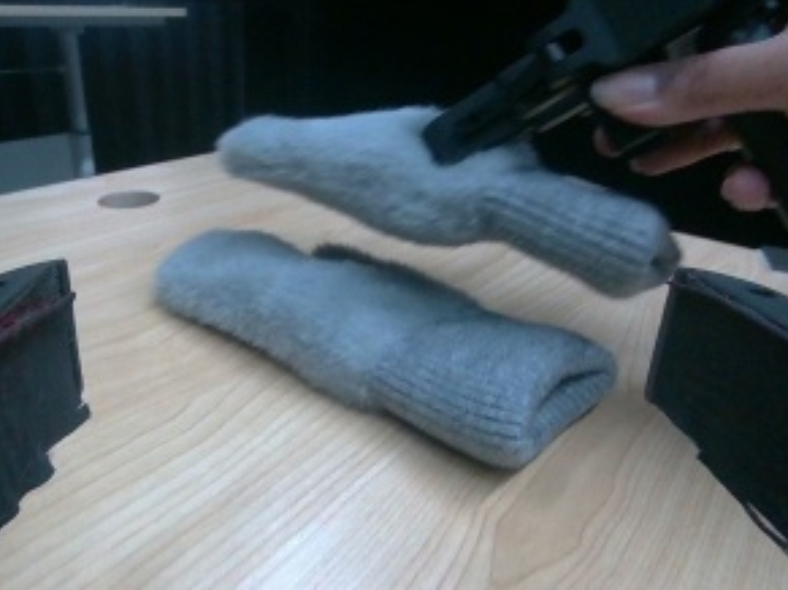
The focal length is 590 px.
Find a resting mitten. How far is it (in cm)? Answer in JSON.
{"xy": [483, 377], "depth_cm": 20.1}
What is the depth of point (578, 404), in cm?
22.2
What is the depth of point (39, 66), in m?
1.915
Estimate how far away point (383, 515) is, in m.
0.188
